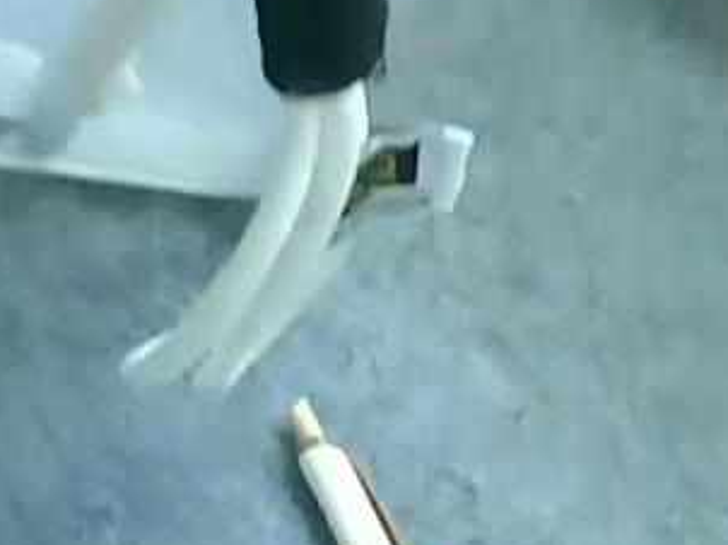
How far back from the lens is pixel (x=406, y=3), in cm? 35.2cm
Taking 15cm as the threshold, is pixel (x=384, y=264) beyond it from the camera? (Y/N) Y
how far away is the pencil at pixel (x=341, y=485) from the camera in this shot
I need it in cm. 24.3cm
